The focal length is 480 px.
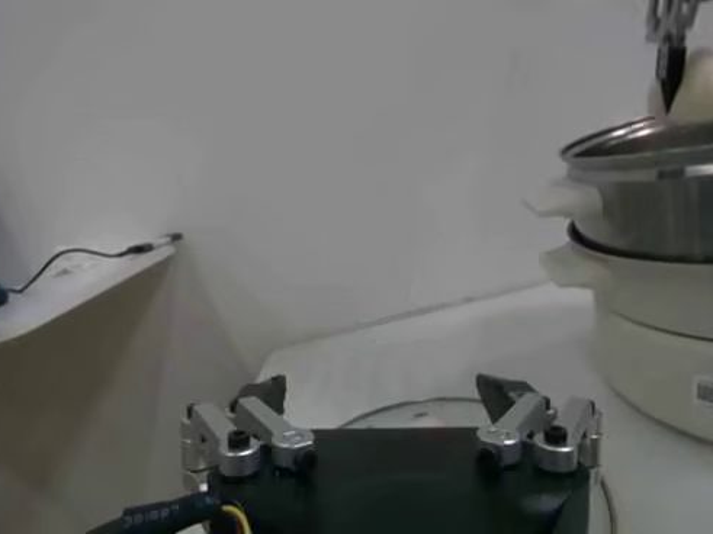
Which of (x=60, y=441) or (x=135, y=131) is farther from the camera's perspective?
(x=60, y=441)

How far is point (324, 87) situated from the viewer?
67.4 cm

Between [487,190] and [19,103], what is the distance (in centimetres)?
71.4

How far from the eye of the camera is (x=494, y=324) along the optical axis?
0.632 m

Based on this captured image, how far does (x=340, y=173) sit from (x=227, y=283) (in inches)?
9.98

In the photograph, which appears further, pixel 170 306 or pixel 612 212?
pixel 170 306

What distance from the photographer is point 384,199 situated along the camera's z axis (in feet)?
2.323

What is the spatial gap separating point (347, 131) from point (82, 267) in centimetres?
44.1

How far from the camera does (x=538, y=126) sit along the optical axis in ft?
2.176

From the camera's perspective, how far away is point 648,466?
13.31 inches

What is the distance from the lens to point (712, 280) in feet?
0.957

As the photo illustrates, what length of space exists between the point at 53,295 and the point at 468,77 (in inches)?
23.40

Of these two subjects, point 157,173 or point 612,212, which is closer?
point 612,212

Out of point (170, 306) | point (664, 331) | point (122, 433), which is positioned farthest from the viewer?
point (122, 433)

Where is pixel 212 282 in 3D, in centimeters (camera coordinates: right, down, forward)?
(-23.1, 2.5, 76.5)

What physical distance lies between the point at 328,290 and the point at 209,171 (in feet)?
0.839

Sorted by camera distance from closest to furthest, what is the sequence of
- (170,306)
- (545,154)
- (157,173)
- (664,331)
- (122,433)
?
(664,331), (545,154), (157,173), (170,306), (122,433)

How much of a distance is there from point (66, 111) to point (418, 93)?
52.7 cm

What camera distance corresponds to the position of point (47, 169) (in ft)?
2.432

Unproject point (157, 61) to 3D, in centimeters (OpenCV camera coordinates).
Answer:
(-28.6, -29.5, 68.4)

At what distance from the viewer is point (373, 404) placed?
524 mm

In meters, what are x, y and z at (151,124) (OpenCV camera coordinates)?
(-0.305, -0.212, 0.709)

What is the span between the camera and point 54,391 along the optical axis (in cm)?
84.5
